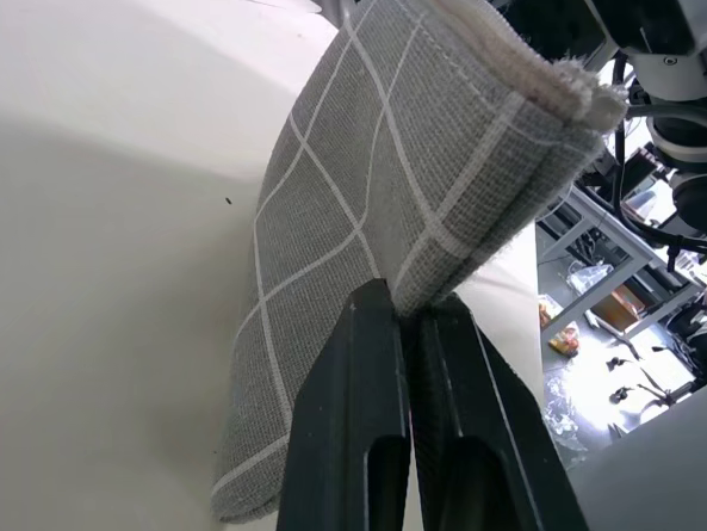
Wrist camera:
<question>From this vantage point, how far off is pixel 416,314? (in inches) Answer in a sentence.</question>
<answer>The depth of pixel 416,314 is 2.9 in.</answer>
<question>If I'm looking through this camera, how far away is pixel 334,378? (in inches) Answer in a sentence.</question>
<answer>The depth of pixel 334,378 is 2.6 in.</answer>
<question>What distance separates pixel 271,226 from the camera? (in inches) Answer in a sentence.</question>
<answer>Measured from the camera, pixel 271,226 is 6.6 in away.</answer>
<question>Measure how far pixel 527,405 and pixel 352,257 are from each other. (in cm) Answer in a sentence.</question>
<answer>Taking depth into account, pixel 527,405 and pixel 352,257 are 6.1 cm apart.</answer>
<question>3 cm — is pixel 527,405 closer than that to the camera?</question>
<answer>no</answer>
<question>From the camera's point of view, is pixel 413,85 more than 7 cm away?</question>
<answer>yes</answer>
